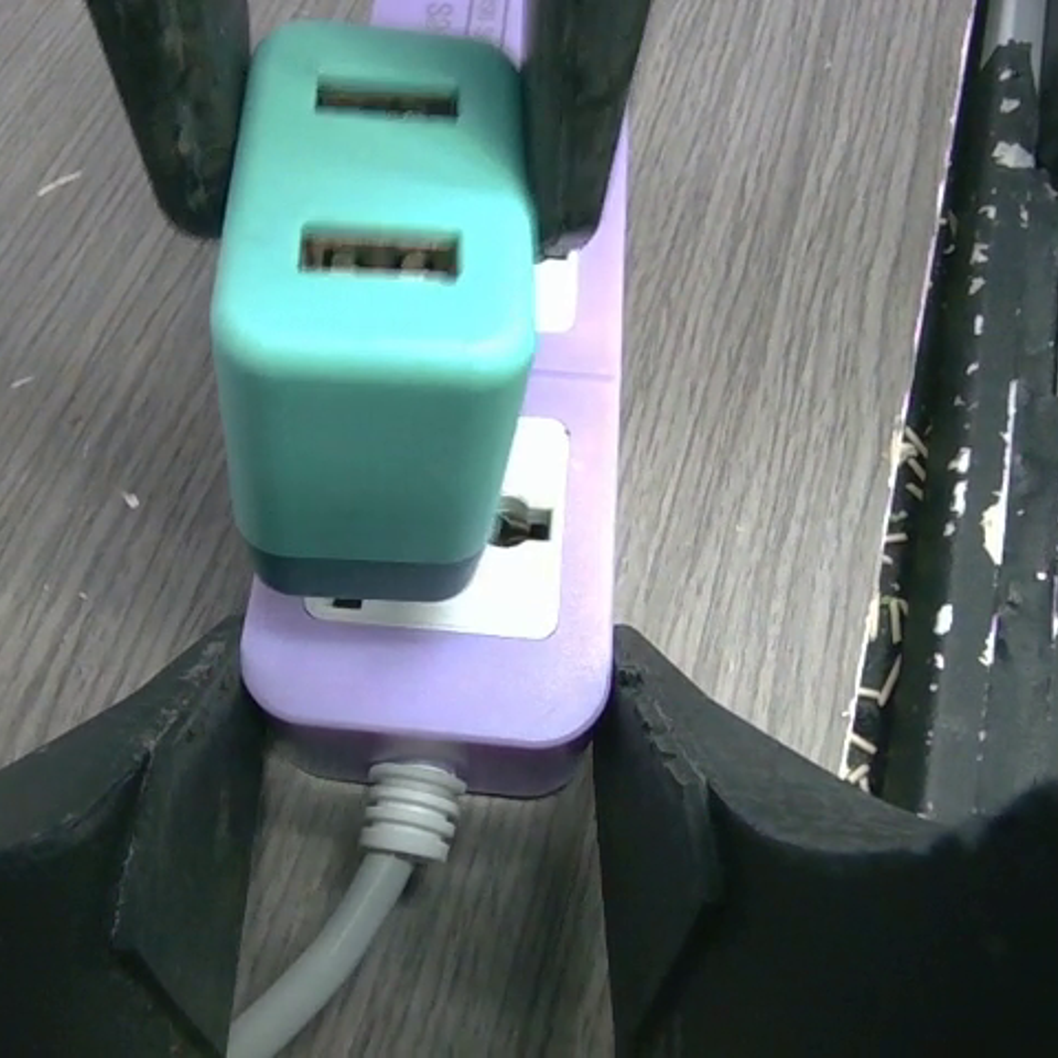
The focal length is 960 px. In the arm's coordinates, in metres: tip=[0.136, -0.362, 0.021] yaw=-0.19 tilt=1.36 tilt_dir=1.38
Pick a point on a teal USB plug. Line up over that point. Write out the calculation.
Teal USB plug: at (375, 331)
Where the gripper would land: (422, 649)
Gap right in the picture ~ -0.005 m
Gap up in the picture ~ -0.008 m (as if seen from straight overhead; perspective puts the point's pixel above the landing spot)
Picture right, in the arm's axes = (cos(yaw), sin(yaw)) = (cos(-0.19), sin(-0.19)) = (0.982, -0.189)
Picture up, in the arm's axes = (-sin(yaw), cos(yaw)) = (0.189, 0.982)
Move = gap right * picture right + gap up * picture up = -0.005 * (0.982, -0.189) + (-0.008) * (0.189, 0.982) = (-0.006, -0.007) m
Goal = tip + move = (0.136, -0.362) + (-0.006, -0.007) = (0.130, -0.369) m
Length of the move = sqrt((-0.006)**2 + (-0.007)**2) = 0.009 m
Lined up before moving (within 0.02 m)? 0.009 < 0.02, so yes
